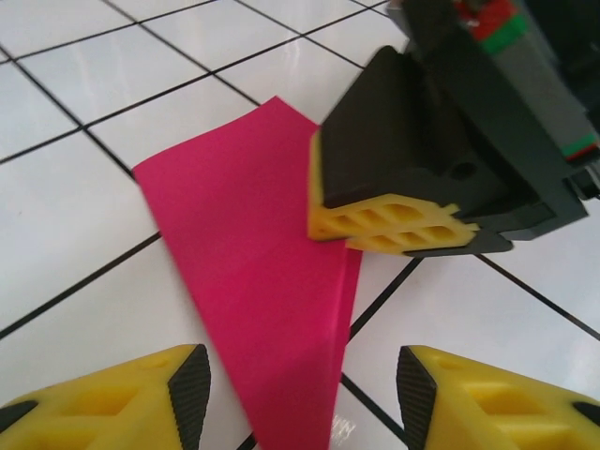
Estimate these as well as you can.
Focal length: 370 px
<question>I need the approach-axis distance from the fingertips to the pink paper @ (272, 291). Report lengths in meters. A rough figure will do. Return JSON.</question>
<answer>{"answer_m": 0.06}</answer>
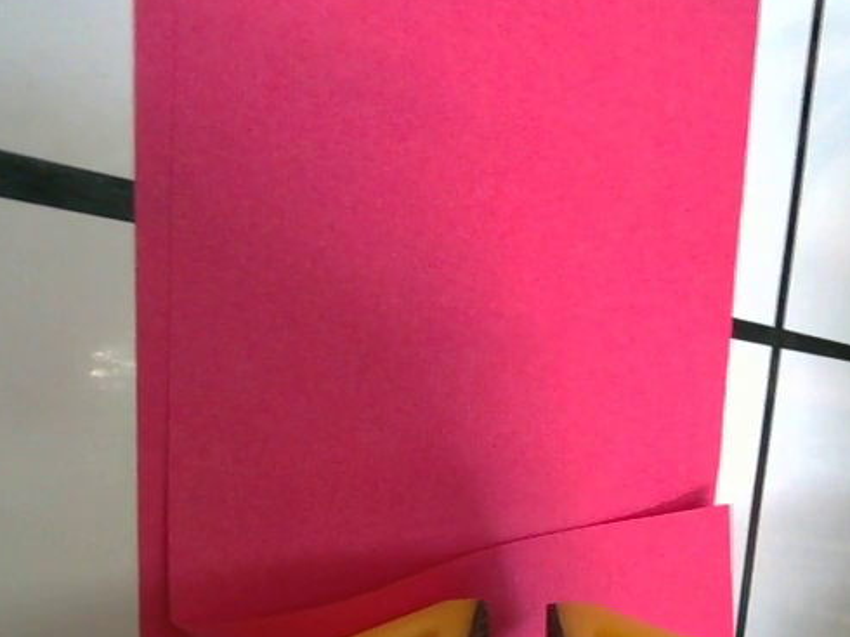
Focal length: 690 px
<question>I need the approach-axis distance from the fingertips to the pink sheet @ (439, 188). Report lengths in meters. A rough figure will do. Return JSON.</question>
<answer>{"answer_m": 0.02}</answer>
